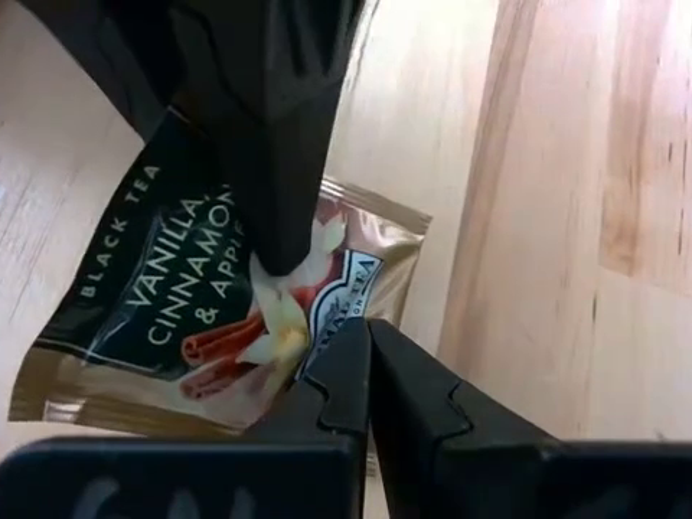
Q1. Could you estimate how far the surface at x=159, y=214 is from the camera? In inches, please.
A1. 4 inches

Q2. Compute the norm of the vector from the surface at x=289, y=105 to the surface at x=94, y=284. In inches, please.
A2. 2 inches

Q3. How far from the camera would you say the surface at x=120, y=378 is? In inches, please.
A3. 4 inches

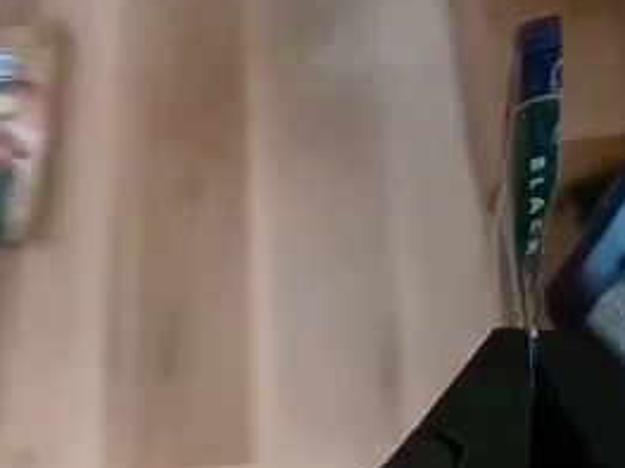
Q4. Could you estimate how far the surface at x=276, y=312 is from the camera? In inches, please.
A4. 9 inches

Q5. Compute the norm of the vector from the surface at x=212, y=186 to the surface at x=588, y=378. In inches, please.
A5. 7 inches

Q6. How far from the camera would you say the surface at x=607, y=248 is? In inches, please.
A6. 7 inches

